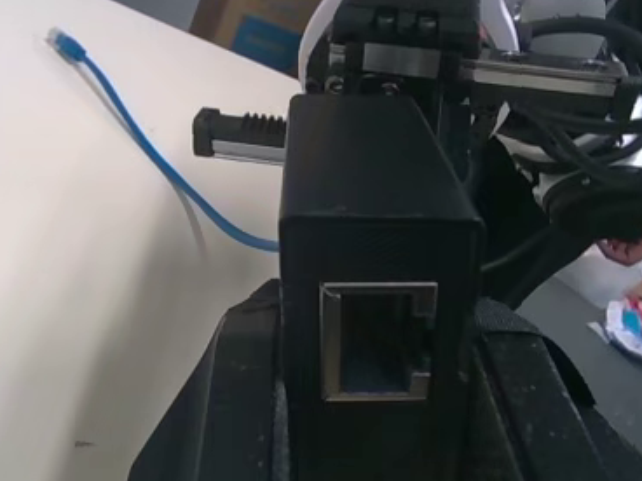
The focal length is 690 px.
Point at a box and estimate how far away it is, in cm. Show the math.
Position in the image: (372, 351)
Edges: (281, 357), (461, 357)
Span in the image = 461 − 281 = 180 px
Real span ≈ 1.9 cm
Distance = focal length × real span / span in the image = 690 × 1.9 / 180 = 7.3 cm
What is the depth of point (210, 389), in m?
0.071
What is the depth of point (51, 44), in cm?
50.2
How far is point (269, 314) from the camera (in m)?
0.085
